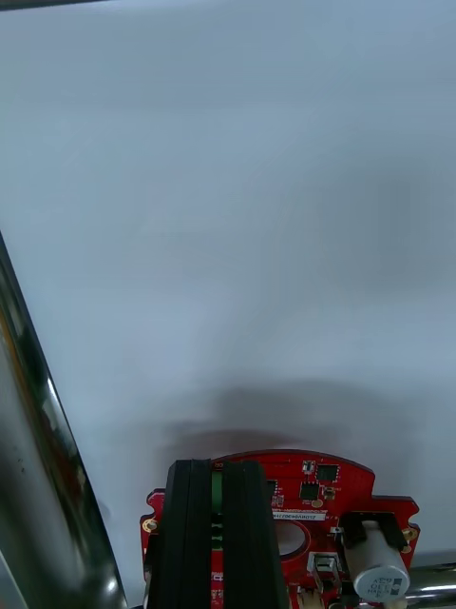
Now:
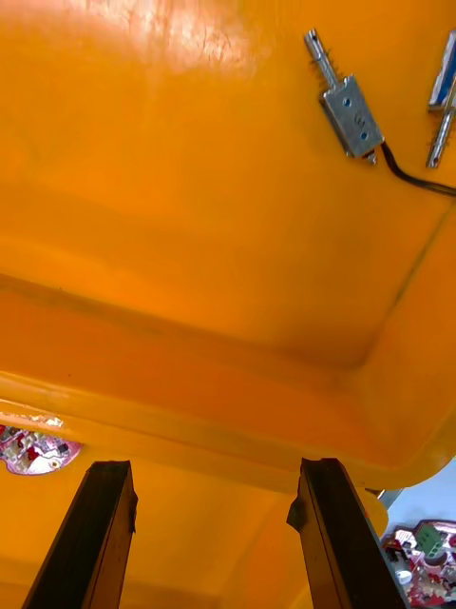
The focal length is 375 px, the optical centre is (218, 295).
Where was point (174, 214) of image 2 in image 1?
out of view
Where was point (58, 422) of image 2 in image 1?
out of view
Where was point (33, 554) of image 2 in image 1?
out of view
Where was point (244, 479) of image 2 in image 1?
out of view
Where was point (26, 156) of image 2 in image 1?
out of view
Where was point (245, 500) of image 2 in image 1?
out of view
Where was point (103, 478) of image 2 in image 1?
on the gripper
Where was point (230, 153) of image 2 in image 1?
out of view
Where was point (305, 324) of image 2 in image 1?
out of view
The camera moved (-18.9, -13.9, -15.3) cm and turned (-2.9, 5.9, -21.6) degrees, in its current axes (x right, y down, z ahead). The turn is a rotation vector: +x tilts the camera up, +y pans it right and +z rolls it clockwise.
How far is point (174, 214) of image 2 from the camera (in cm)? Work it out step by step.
In image 1: out of view, so can't triangulate
Depth ≈ 18.8 cm
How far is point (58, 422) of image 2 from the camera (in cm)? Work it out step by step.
In image 1: out of view, so can't triangulate
Depth ≈ 16.2 cm
